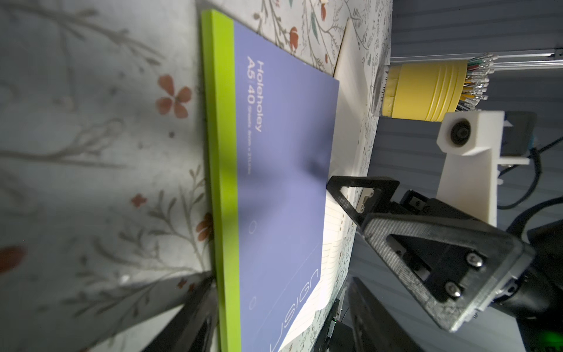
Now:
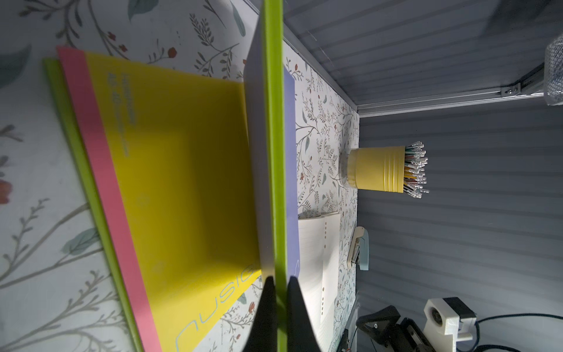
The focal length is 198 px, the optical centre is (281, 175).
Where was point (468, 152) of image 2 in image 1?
hidden
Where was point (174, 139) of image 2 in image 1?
out of view
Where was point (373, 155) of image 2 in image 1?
[423, 69]
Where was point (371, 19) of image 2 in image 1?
out of view
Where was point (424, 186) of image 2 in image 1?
hidden
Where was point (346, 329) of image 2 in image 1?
[337, 299]
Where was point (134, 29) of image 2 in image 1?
out of view
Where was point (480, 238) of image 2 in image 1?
[506, 219]
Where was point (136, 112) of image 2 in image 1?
out of view
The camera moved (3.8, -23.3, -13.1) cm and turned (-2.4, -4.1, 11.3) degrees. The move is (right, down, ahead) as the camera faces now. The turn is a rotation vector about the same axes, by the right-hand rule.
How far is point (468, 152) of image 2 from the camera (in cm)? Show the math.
In image 1: hidden, so can't triangulate
Depth by eye ≈ 65.9 cm
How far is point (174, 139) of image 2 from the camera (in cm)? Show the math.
In image 1: out of view, so can't triangulate
Depth by eye ≈ 14.7 cm
